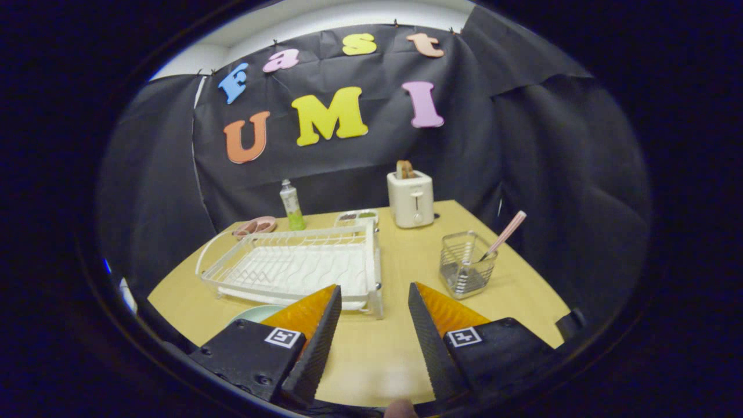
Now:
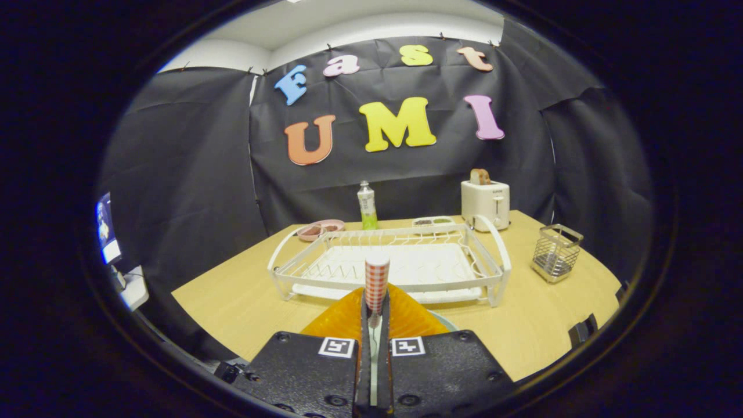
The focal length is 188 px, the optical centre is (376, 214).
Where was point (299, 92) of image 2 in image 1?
[239, 90]
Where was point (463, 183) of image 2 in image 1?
[388, 176]
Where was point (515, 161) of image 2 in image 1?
[456, 149]
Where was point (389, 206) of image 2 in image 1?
[321, 199]
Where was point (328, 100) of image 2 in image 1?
[265, 96]
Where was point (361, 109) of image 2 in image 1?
[293, 103]
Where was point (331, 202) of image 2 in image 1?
[268, 198]
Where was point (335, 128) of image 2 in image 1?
[269, 124]
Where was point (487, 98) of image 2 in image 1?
[429, 85]
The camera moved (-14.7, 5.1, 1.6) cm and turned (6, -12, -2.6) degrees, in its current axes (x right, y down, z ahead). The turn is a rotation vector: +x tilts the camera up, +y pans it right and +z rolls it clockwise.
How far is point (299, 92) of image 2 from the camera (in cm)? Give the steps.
Same point in image 1: (239, 90)
Lens distortion: too large to triangulate
Depth by eye ~ 81.7 cm
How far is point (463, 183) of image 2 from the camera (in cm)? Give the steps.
Same point in image 1: (388, 176)
Lens distortion: too large to triangulate
Depth by eye ~ 69.3 cm
